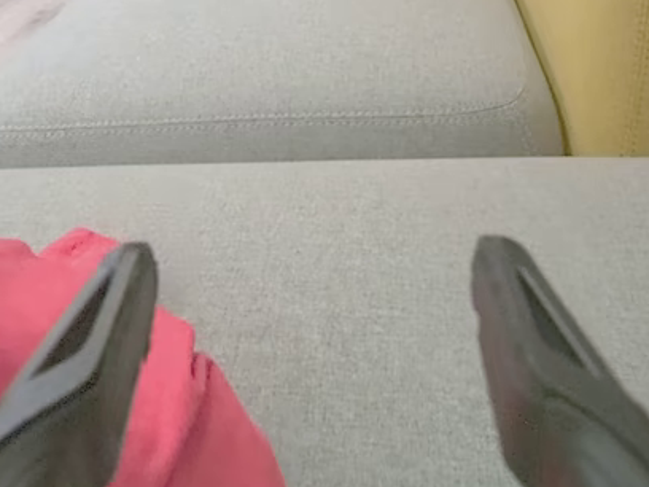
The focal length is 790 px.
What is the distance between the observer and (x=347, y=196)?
17.33 inches

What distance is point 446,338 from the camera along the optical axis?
323 millimetres

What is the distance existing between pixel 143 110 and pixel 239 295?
1.162 feet

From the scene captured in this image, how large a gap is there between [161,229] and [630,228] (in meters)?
0.240

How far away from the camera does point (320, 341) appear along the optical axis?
32.6 centimetres

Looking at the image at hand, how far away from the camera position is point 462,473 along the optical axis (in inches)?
10.64

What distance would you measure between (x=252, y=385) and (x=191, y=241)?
4.66 inches

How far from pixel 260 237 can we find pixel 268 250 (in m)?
0.015

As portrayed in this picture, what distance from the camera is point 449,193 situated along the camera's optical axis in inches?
17.18

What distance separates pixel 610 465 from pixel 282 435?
0.728 ft

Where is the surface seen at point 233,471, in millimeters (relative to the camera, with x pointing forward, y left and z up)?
(221, 26, -64)

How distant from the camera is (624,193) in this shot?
0.427 meters

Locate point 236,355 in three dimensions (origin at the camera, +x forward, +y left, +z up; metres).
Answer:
(0.323, 0.037, -0.046)

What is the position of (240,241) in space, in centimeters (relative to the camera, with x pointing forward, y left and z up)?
(40.0, 4.3, 0.1)

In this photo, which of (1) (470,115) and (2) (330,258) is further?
(1) (470,115)

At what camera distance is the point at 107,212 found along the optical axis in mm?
441

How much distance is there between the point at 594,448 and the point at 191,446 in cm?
15.8

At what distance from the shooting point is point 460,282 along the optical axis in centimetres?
35.6

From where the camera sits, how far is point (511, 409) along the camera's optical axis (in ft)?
0.292
